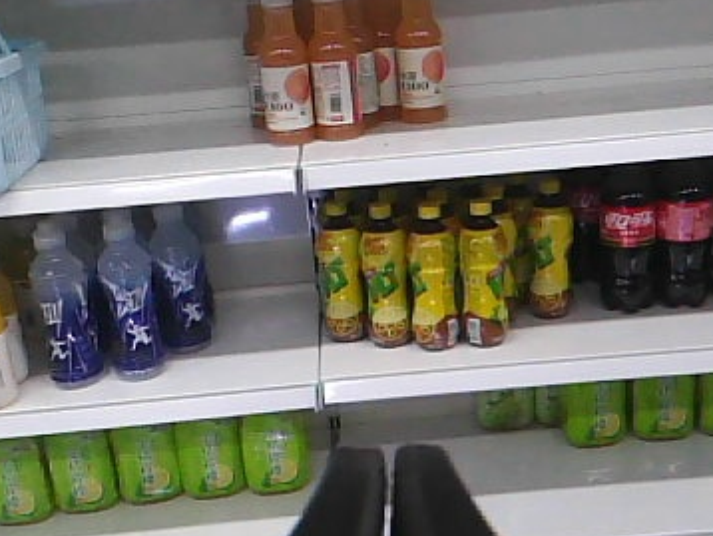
Question: Need depth of the spot at pixel [492, 212] from the camera. Reply in plain English.
Answer: The depth is 1.3 m.

Question: Quick one: depth of the spot at pixel [261, 26]? Reply in plain English.
Answer: Somewhere near 1.4 m.

Question: Say the depth of the spot at pixel [132, 30]. Reply in plain English.
Answer: It's 1.5 m away.

Question: Say the depth of the spot at pixel [134, 415]. Reply in plain English.
Answer: Roughly 1.3 m.

Question: Give me the direct distance from the spot at pixel [261, 26] to the spot at pixel [50, 198]. Reply in plain English.
Answer: Roughly 0.4 m in a straight line.

Question: Is the spot at pixel [50, 198] or the spot at pixel [532, 50] the nearer one? Reply in plain English.
Answer: The spot at pixel [50, 198].

Question: The spot at pixel [674, 186] — depth? Reply in plain English.
Answer: That's 1.4 m.

Question: what's the real distance the spot at pixel [132, 30] to the spot at pixel [532, 50]
Reply in plain English.
Answer: It's about 0.6 m.

